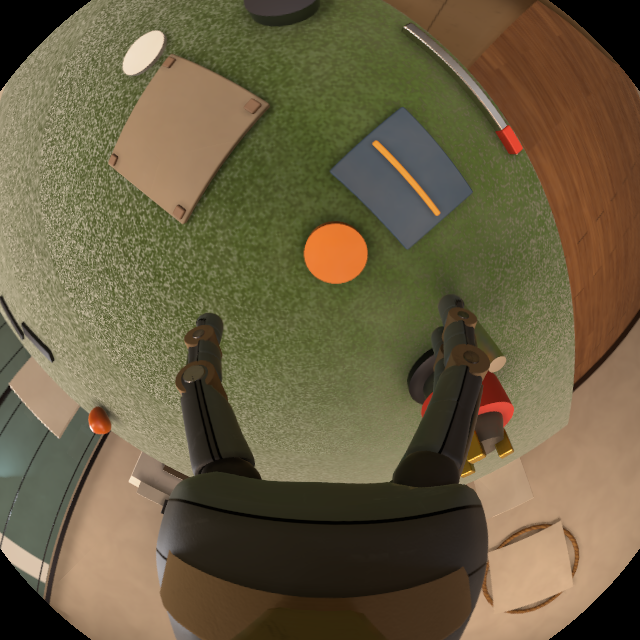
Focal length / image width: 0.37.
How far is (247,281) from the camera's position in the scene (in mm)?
236

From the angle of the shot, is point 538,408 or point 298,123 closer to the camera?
point 298,123

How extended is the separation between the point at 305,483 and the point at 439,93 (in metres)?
0.269

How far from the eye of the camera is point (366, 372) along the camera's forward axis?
30.1cm

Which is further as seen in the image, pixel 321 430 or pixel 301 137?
pixel 321 430

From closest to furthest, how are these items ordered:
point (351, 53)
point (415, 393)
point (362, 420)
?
point (351, 53) → point (415, 393) → point (362, 420)

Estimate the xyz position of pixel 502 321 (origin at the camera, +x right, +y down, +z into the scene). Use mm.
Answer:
(239, 2, 247)

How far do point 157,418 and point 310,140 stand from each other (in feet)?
1.985

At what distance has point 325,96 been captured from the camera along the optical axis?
135 mm

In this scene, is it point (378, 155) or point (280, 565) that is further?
point (378, 155)

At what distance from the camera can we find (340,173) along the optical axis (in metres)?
0.168

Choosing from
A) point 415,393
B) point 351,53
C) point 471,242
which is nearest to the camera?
point 351,53

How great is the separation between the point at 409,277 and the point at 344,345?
0.357ft

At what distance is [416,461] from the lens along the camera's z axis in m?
0.043

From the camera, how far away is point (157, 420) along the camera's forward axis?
442 mm

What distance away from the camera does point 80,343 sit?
32.1 centimetres

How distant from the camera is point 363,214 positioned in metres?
0.194

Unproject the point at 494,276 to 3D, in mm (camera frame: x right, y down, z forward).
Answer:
(198, -49, 215)

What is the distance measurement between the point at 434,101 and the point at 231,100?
0.575ft

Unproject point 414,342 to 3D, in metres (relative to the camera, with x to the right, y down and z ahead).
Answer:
(0.114, 0.027, 0.271)

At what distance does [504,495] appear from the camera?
1069 mm

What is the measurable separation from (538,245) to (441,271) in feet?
0.469

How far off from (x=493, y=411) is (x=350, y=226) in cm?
24.0
